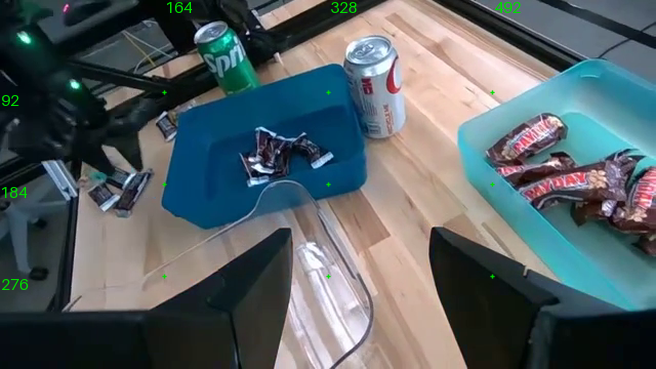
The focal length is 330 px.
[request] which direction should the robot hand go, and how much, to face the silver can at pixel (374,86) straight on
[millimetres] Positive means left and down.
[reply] (-33, -27)
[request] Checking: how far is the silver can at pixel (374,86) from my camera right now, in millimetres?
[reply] 382
